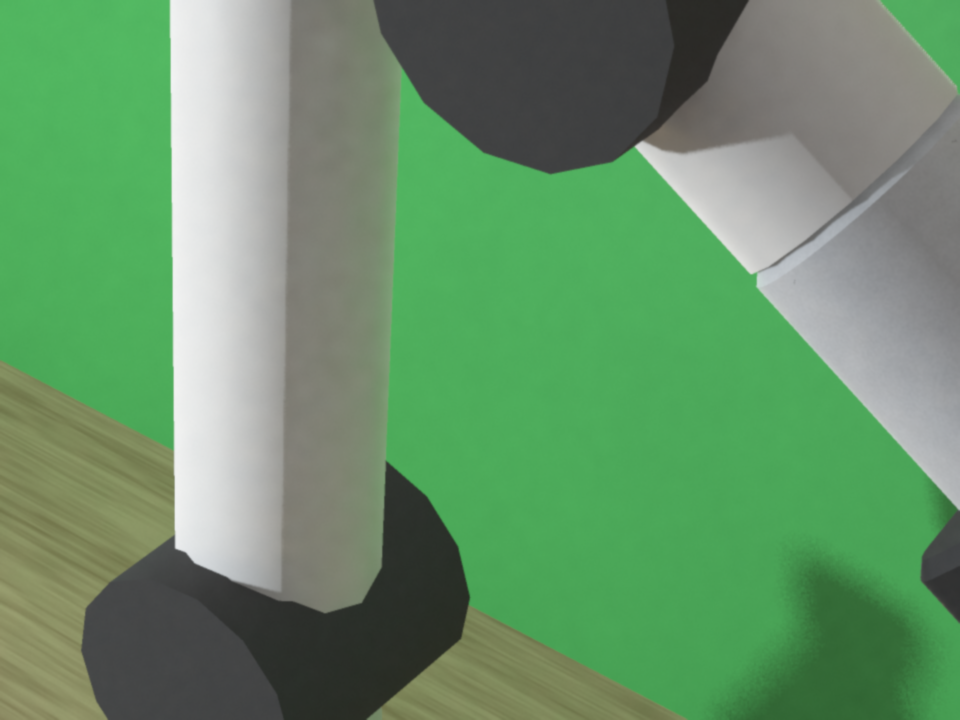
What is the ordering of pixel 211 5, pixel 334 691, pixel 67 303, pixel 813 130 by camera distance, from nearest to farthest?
pixel 813 130 → pixel 211 5 → pixel 334 691 → pixel 67 303

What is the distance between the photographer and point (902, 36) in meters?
0.61

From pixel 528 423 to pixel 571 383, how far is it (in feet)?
0.11

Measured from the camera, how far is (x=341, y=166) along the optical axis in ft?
2.42

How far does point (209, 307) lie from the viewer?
76.4 centimetres

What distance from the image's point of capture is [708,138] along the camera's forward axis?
1.990ft

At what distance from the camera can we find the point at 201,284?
76.2 cm

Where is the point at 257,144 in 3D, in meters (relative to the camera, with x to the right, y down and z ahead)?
(-0.054, -0.052, 0.730)

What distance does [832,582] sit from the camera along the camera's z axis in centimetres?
104.3

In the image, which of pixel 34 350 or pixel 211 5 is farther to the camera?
pixel 34 350

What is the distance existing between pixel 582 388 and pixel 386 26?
1.564 ft

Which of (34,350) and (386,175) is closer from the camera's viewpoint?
(386,175)

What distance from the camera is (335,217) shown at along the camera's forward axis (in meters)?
0.74

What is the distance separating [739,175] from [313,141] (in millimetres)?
154

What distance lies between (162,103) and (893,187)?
62.5 centimetres

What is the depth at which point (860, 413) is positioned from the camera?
39.38 inches

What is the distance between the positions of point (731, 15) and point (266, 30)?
15.4cm

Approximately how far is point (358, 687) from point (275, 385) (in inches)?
3.98

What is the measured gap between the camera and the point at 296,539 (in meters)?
0.80

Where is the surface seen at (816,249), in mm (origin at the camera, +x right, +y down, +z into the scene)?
(67, -22, 607)

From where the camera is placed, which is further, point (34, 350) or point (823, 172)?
point (34, 350)

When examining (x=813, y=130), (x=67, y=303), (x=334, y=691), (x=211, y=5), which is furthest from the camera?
(x=67, y=303)

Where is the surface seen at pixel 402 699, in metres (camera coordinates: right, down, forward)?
(-0.029, 0.127, 1.139)
